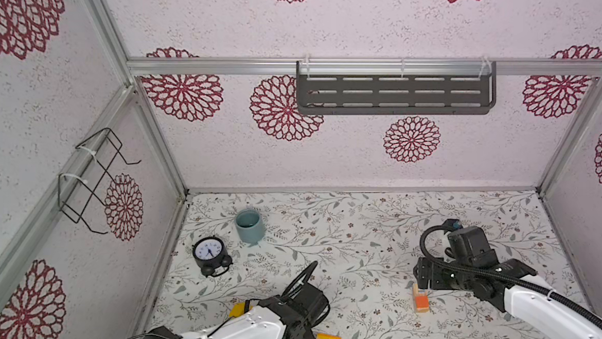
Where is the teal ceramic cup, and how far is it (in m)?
(250, 223), 1.105 m
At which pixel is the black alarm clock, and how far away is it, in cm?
(210, 253), 104.9 cm
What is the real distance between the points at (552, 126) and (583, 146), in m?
0.102
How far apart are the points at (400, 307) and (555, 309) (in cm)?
47.9
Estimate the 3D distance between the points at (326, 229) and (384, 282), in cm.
24.4
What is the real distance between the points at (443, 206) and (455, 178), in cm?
13.1
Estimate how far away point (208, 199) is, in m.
1.217
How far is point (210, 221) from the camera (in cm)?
116.0
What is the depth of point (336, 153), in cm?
118.9
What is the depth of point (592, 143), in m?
1.061
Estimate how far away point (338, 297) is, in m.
0.994
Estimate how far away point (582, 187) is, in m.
1.085
